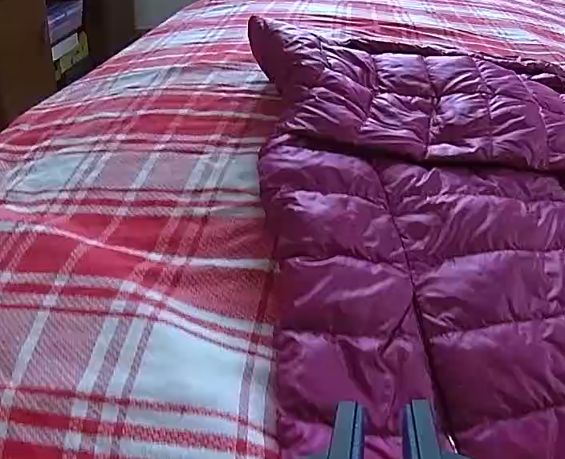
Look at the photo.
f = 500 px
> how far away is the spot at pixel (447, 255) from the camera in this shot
Around 9.7 in.
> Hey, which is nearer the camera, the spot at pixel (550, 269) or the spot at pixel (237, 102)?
The spot at pixel (550, 269).
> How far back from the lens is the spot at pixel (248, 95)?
Around 16.6 in.
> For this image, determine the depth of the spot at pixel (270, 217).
Around 10.4 in.
